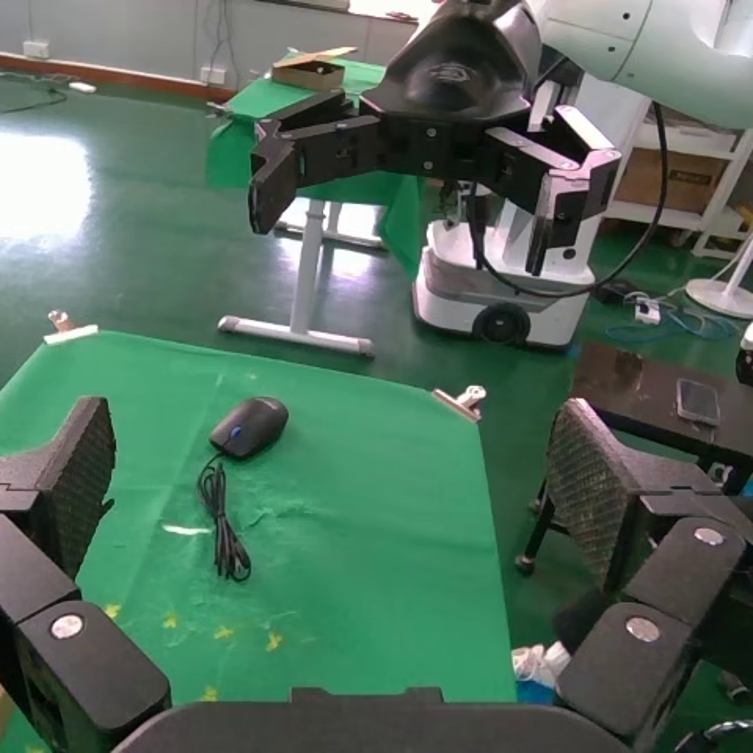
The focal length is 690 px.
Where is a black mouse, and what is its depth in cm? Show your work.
Location: (248, 430)
Opposite edges: (233, 409), (268, 445)
Apparent size = √((268 - 233)² + (445 - 409)²) = 50 px
True size ≈ 6.4 cm
Distance from the camera = focal length · true size / apparent size = 690 · 6.4 / 50 = 88.3 cm
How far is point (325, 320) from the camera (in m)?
2.622
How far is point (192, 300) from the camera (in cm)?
252.8
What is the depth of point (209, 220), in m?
3.160
